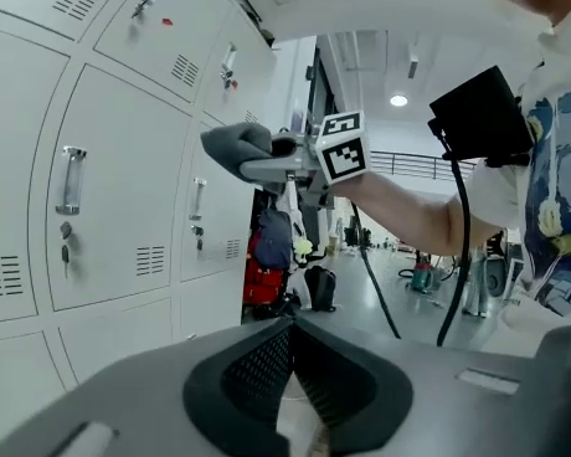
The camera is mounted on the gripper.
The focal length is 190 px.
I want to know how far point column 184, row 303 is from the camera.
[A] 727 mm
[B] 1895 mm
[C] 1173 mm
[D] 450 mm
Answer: [D] 450 mm
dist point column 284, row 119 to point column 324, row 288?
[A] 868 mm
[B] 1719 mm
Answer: [B] 1719 mm
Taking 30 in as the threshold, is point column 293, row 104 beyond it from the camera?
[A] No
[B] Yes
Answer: [B] Yes
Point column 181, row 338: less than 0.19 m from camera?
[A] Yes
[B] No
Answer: [B] No
